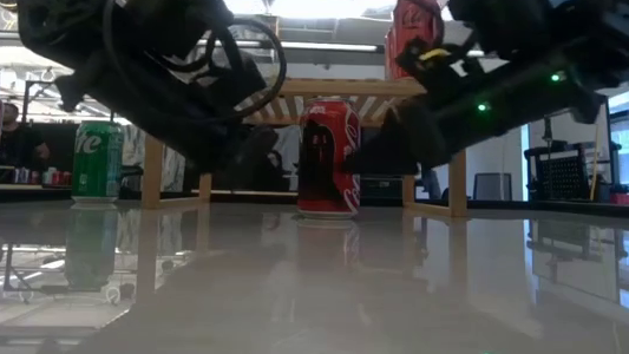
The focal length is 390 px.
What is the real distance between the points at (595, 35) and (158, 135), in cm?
36.5
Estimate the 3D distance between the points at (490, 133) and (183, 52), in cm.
27.3
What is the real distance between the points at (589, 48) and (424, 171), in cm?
18.2
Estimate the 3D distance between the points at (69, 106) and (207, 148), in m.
0.113
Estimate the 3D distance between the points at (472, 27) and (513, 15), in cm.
3.7
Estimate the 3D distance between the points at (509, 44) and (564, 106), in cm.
6.9
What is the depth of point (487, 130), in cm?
33.3
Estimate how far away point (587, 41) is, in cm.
32.5
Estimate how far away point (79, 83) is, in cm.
30.0
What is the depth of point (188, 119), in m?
0.336
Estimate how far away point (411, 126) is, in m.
0.285
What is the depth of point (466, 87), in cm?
33.8
